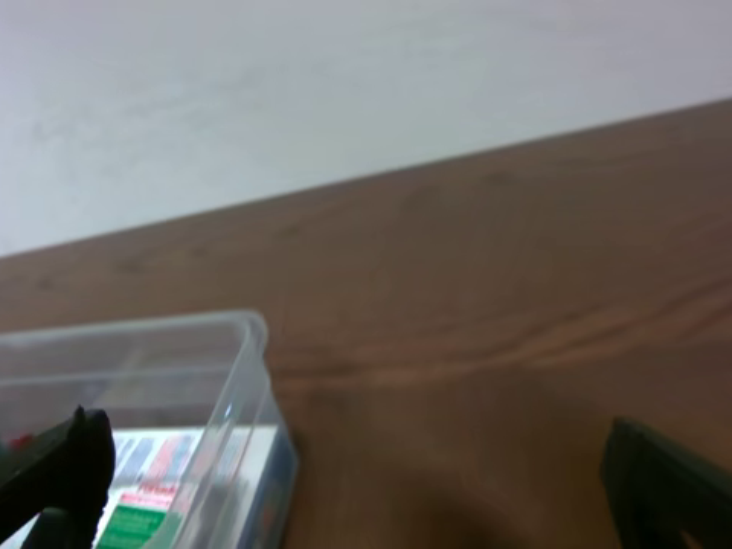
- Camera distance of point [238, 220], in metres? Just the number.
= 0.584
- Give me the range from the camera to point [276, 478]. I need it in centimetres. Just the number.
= 25.2
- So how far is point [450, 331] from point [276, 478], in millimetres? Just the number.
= 155
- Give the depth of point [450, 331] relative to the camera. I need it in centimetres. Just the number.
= 34.6
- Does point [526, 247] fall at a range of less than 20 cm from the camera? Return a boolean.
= false
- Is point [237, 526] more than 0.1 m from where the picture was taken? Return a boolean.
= true
